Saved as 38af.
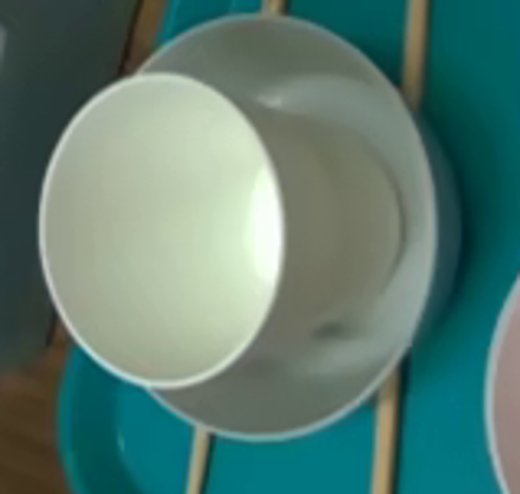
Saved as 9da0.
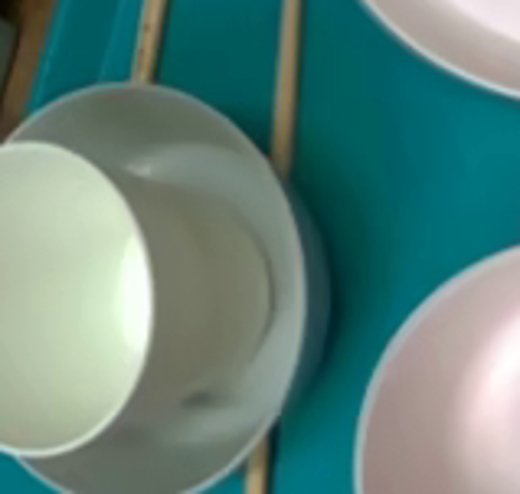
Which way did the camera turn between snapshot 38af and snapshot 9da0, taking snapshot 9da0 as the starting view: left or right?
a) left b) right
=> a)
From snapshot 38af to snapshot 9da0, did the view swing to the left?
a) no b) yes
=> a)
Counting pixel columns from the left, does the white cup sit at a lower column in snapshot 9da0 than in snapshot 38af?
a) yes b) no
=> a)
